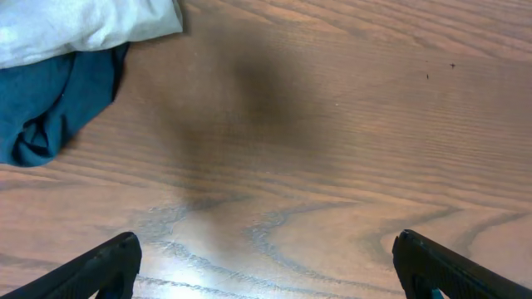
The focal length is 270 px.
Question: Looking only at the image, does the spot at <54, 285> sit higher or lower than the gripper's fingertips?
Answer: Lower

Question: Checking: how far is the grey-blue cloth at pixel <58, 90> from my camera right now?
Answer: About 20.3 cm

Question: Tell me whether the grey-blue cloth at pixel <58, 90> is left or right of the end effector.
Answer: Left

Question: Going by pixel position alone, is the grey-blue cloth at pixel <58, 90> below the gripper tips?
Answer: No

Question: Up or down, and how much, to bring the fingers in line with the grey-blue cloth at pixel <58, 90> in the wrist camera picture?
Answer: Up by 2.3 cm

